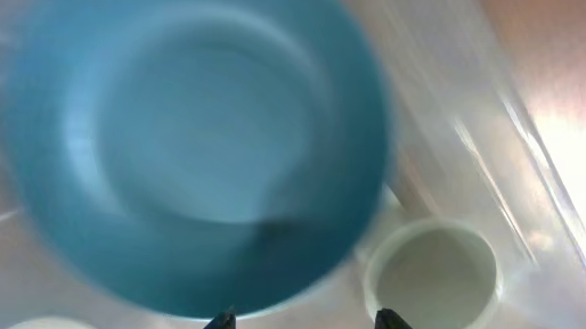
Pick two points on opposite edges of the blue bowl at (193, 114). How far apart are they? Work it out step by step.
True span ≈ 20.5 cm
Edge pixels: (5, 155), (388, 155)
Span in pixels = 388 - 5 = 383 px
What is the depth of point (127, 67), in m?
0.21
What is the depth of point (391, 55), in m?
0.27
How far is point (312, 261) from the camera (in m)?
0.24
